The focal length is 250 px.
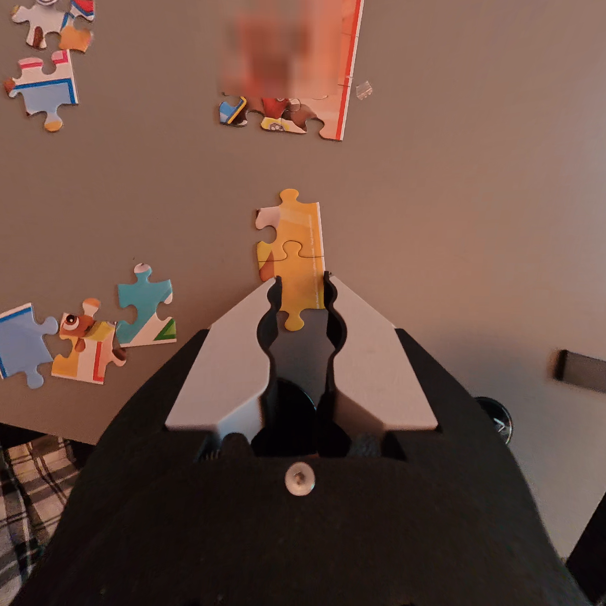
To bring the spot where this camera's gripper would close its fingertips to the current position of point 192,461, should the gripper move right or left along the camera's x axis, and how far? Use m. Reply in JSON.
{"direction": "left", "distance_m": 0.025}

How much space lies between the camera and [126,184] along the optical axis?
16.0 cm

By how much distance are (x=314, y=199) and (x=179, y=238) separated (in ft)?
0.286

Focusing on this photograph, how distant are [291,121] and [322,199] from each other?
0.172 ft

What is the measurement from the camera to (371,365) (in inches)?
3.13

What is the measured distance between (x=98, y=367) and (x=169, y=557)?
157 millimetres

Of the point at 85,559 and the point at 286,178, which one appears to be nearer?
the point at 85,559

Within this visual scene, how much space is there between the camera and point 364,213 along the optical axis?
6.15 inches

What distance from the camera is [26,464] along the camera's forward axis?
255 millimetres

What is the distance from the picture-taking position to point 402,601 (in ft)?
0.120

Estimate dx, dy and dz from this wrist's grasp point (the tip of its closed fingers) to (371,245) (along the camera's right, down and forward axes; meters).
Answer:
(0.042, -0.021, 0.003)

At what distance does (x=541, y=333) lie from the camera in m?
0.151

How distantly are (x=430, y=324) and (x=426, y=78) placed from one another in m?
0.152

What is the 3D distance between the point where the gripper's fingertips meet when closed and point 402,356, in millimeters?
83

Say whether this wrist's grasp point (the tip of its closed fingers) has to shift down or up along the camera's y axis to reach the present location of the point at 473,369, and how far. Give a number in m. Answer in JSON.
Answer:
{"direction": "down", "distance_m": 0.054}

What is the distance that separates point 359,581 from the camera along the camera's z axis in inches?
1.50

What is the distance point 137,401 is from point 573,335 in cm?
22.0

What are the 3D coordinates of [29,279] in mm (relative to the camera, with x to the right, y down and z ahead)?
(-171, -15, 159)

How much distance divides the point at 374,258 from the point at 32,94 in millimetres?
240

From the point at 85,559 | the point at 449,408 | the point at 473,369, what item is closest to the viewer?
the point at 85,559

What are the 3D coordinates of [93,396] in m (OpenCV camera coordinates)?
(-0.129, 0.057, 0.156)

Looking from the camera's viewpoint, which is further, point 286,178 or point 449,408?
point 286,178

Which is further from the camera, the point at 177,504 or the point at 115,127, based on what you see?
the point at 115,127

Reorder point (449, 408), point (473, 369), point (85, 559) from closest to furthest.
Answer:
point (85, 559)
point (449, 408)
point (473, 369)

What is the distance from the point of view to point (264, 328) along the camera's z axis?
97 millimetres

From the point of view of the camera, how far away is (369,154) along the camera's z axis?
15.7 cm

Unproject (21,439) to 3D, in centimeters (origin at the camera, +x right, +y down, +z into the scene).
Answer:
(-28.5, 13.9, 25.7)
